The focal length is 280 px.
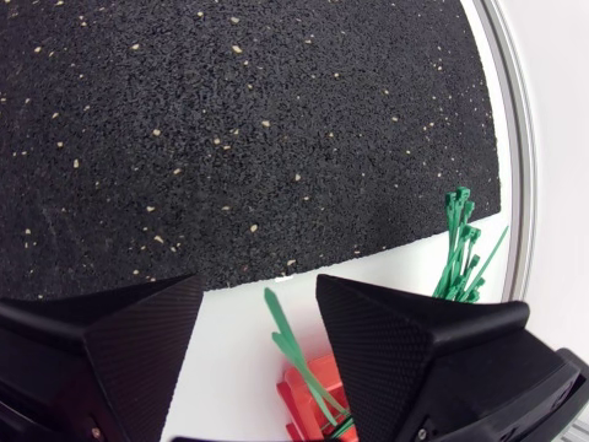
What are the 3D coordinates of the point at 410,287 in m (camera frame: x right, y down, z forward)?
(0.122, 0.070, 0.269)

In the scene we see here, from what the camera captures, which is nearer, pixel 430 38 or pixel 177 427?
pixel 177 427

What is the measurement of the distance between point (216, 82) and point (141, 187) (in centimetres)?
8.5

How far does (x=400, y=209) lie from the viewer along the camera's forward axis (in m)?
0.23

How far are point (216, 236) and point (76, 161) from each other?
4.32 inches

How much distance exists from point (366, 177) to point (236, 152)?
104 mm

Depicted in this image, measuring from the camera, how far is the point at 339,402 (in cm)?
24.4

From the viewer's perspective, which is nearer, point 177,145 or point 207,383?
point 177,145

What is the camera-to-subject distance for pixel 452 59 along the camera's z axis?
24.6cm

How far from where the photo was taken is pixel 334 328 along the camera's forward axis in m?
0.10

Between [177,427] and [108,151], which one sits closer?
[108,151]

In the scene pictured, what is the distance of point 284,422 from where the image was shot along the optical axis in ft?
0.80

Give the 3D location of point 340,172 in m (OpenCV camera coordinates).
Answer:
(0.035, -0.036, 0.207)

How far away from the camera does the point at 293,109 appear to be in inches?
7.37

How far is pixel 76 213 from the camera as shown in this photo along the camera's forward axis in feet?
0.47

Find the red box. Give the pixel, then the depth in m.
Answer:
(304,393), 0.166 m

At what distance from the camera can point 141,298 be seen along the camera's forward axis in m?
0.06
